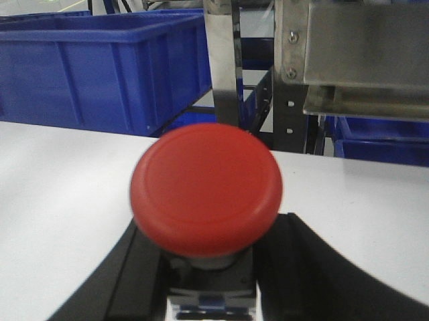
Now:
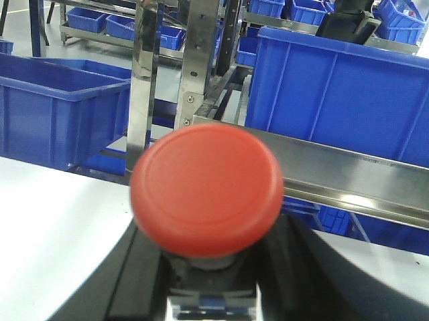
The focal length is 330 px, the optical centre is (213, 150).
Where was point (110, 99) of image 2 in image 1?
[186, 39]
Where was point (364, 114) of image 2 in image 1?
out of view
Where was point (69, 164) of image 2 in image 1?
[151, 127]
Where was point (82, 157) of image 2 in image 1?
[165, 119]
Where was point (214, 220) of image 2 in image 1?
moved
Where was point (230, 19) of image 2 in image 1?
out of view
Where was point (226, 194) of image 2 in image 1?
moved
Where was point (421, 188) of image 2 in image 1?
out of view
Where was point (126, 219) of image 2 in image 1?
hidden
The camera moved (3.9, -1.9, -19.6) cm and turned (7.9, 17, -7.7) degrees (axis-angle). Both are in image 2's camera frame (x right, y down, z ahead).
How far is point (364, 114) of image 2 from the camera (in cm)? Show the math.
Same point in image 1: out of view, so can't triangulate
Estimated depth ≈ 48.8 cm
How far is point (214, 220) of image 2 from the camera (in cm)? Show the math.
Same point in image 1: it moved, so can't triangulate
Estimated depth ≈ 7.2 cm
